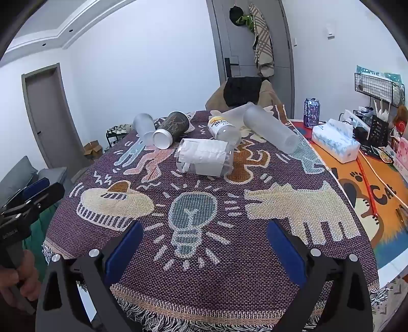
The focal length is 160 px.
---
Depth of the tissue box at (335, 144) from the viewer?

293 mm

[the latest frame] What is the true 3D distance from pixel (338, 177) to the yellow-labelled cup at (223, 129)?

306 mm

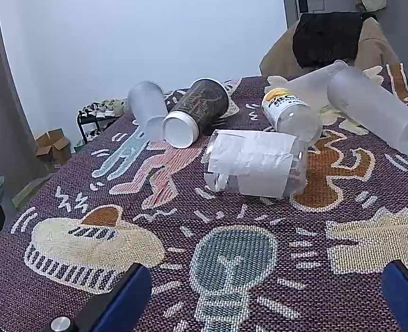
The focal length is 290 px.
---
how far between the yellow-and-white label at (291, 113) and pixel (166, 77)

1804 mm

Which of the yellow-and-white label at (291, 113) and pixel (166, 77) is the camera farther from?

pixel (166, 77)

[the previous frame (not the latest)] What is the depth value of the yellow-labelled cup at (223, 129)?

374 mm

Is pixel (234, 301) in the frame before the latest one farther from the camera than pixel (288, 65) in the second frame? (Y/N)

N

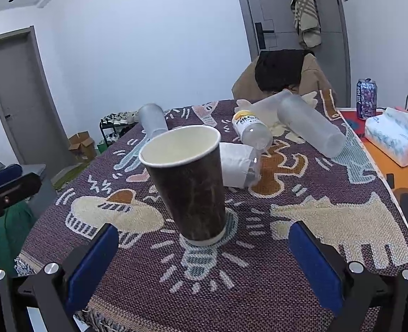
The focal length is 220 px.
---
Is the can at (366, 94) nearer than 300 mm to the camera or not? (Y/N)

N

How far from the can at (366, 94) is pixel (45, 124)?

3090 mm

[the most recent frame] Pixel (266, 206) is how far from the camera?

302 mm

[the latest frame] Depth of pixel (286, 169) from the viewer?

368 mm

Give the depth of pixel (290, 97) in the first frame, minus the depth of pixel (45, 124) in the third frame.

-706 mm

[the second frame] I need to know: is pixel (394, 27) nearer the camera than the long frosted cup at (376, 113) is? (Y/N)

N

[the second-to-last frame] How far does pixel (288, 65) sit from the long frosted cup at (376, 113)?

824 mm

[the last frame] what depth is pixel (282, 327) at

153 mm

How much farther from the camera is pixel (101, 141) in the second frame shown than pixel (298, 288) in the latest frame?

410 mm

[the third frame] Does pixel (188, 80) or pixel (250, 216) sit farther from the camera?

pixel (188, 80)

